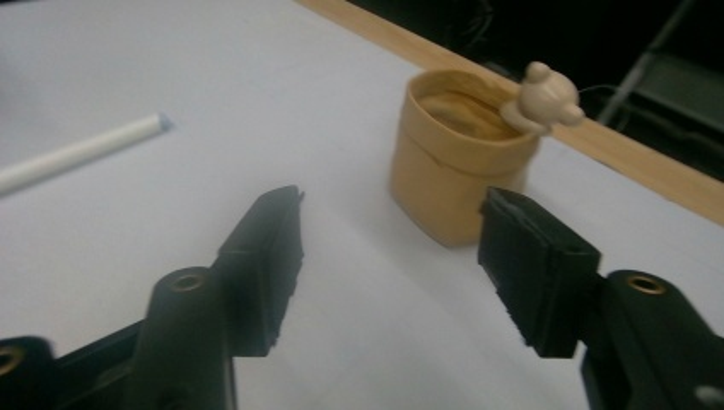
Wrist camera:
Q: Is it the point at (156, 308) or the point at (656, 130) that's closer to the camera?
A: point at (156, 308)
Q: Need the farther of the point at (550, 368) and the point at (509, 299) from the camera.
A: point at (550, 368)
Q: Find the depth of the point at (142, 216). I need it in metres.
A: 0.22
